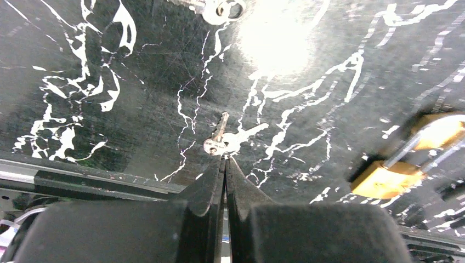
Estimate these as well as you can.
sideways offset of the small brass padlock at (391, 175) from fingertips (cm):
right 16.1
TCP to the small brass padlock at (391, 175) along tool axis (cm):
3.2
